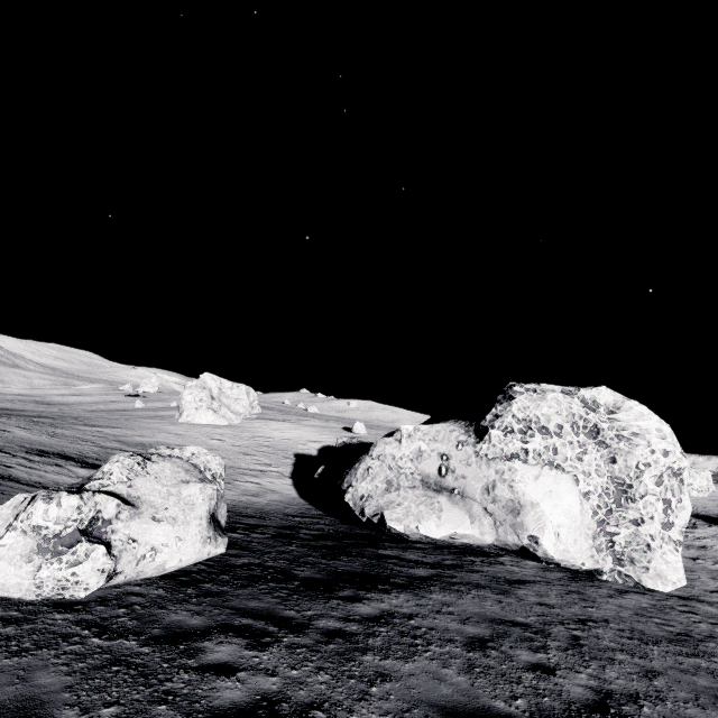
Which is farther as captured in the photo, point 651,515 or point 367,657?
point 651,515

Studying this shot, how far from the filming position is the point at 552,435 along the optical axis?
46.0 feet

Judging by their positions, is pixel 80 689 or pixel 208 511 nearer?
pixel 80 689

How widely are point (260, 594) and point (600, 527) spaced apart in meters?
12.1

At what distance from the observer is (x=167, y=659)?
5.34 metres

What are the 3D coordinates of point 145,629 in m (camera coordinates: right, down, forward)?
(-3.57, 4.53, 6.00)

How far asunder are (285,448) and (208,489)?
3357 centimetres

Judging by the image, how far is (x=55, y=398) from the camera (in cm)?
7831

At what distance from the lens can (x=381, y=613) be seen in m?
8.22

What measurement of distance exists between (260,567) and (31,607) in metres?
5.15

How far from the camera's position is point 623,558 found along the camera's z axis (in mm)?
13039

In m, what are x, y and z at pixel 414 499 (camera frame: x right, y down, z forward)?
(2.43, 6.16, 15.71)

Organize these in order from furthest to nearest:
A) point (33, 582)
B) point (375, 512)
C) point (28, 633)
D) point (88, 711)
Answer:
point (375, 512)
point (33, 582)
point (28, 633)
point (88, 711)

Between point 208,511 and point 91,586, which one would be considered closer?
point 91,586

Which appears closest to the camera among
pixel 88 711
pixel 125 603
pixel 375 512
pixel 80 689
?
pixel 88 711

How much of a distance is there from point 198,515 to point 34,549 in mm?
3248

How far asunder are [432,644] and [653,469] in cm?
1094

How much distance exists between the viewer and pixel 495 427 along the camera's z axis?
15078 mm

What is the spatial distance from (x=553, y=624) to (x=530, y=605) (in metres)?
1.14

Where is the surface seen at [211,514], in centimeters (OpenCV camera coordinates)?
(-403, 424, 980)

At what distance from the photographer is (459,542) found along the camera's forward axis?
14719mm

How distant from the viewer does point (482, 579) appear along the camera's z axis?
11.9 meters

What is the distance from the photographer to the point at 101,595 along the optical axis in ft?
22.7
